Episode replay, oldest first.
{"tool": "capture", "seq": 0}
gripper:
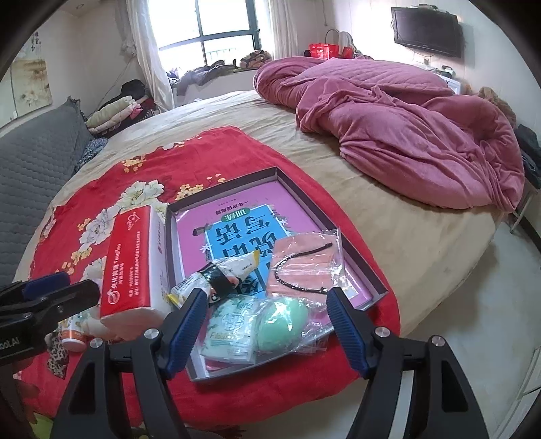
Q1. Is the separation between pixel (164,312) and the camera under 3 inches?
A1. no

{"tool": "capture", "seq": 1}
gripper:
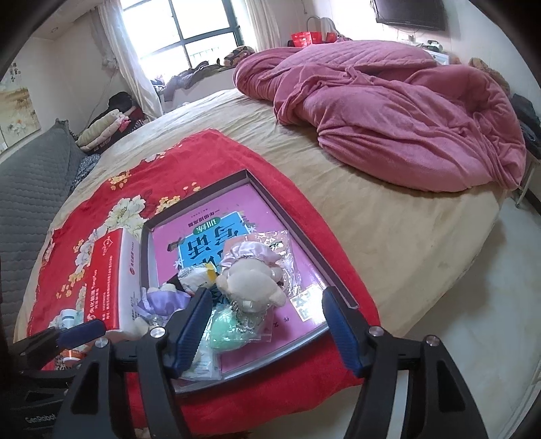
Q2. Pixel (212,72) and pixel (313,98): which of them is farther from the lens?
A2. pixel (212,72)

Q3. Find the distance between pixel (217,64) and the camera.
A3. 82.0 inches

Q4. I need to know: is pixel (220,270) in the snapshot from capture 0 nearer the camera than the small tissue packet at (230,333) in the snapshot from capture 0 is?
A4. no

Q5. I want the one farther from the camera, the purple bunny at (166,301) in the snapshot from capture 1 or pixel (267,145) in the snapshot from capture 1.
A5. pixel (267,145) in the snapshot from capture 1

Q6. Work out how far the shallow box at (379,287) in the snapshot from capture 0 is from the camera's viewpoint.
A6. 8.1 inches

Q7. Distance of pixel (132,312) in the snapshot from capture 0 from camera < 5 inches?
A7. no

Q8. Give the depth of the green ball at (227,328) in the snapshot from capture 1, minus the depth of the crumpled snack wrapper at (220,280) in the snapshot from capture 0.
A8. -1.5 inches

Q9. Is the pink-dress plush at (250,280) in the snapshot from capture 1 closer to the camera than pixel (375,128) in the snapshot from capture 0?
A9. yes

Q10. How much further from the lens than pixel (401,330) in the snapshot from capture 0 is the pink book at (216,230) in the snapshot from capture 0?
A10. 4.5 inches

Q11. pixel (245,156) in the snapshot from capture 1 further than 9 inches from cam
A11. yes

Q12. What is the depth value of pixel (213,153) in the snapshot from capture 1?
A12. 20.8 inches

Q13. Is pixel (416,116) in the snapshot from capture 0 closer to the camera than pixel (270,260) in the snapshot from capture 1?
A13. no

